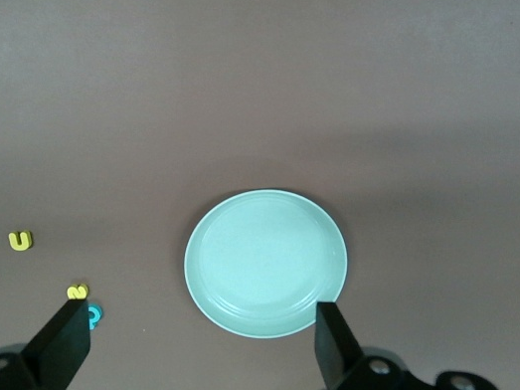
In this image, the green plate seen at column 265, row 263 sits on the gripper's right.
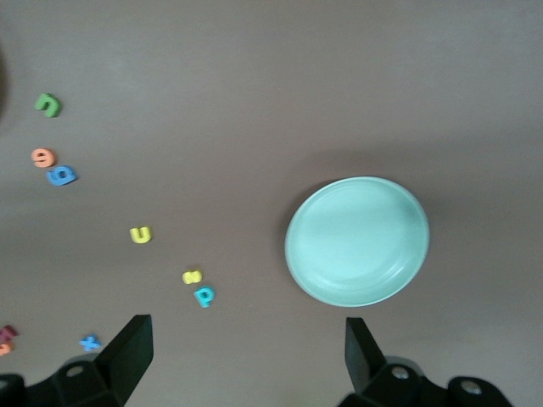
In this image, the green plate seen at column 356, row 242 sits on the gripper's right.
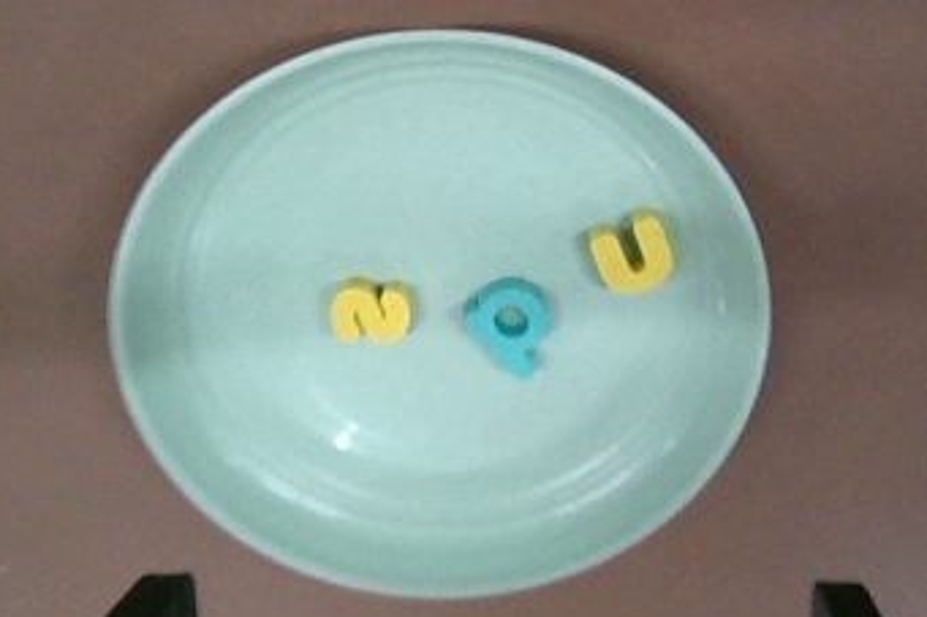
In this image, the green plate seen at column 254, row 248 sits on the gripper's left.
